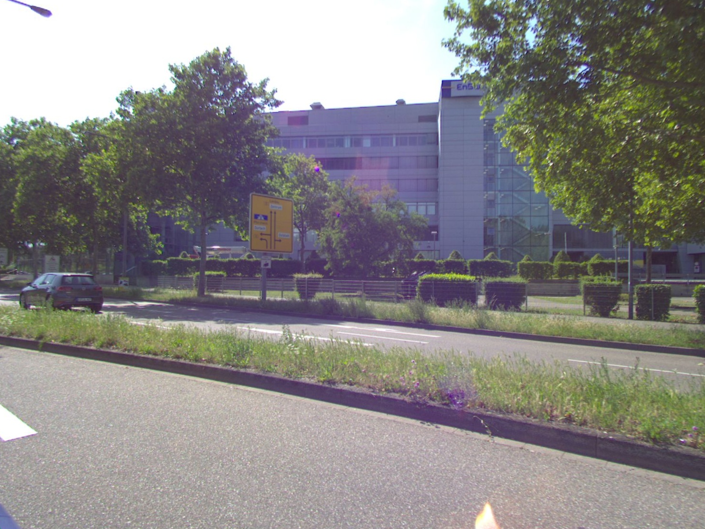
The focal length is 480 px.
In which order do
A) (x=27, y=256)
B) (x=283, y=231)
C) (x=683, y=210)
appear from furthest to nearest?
1. (x=27, y=256)
2. (x=283, y=231)
3. (x=683, y=210)

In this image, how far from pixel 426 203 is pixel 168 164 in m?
56.9

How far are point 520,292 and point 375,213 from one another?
18378 millimetres

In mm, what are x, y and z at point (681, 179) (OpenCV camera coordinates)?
(11773, -2967, 16983)

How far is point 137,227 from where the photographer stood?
3725 cm

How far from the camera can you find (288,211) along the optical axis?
23.8 m

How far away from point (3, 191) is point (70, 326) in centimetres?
4458

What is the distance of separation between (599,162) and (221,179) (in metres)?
18.3

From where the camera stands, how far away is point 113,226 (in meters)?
36.3

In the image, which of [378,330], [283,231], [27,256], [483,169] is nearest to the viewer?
[378,330]

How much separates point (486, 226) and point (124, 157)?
177 ft

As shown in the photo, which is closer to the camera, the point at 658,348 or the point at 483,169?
the point at 658,348

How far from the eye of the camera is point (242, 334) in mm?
11890

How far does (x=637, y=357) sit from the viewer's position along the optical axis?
9.66 meters

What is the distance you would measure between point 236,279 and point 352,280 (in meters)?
11.7

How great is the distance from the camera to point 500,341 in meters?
11.9

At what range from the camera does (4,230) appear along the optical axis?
51406 mm

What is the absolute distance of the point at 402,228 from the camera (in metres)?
36.6

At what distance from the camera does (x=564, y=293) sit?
4281 cm

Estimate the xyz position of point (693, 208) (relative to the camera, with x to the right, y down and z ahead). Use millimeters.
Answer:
(12757, -2053, 17754)

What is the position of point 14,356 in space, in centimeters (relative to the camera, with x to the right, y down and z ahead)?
(-580, 153, 826)

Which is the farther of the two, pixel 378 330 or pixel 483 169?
pixel 483 169

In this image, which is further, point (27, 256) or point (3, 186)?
point (27, 256)
